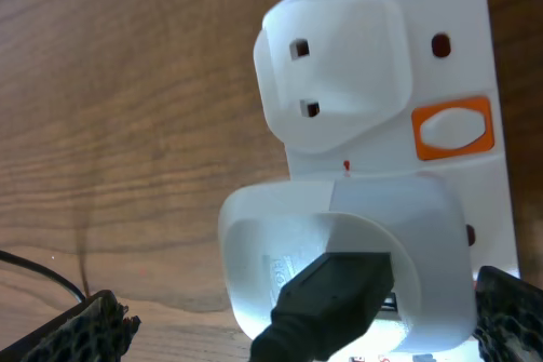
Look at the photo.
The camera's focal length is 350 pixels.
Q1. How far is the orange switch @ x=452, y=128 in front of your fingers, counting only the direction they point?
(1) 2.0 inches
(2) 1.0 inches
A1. (2) 1.0 inches

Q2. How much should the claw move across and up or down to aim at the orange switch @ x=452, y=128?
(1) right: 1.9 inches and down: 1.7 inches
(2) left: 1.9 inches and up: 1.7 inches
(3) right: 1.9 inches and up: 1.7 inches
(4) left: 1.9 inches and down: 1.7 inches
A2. (3) right: 1.9 inches and up: 1.7 inches

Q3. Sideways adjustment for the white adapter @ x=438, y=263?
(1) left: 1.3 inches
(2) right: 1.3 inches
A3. (2) right: 1.3 inches

